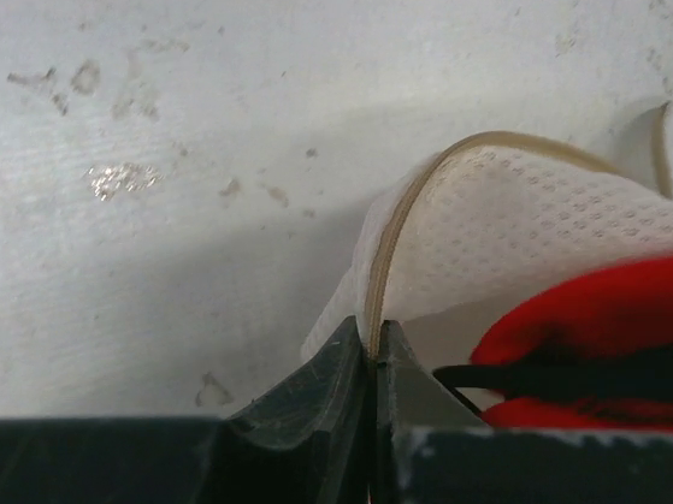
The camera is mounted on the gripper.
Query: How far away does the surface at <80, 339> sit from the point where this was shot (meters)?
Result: around 0.176 m
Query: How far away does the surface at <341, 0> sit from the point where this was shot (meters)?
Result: around 0.203 m
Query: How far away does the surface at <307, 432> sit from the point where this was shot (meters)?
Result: around 0.071 m
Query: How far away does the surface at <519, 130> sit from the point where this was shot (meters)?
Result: around 0.234 m
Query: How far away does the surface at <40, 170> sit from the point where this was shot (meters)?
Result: around 0.171 m
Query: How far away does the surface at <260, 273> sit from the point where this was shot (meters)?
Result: around 0.195 m
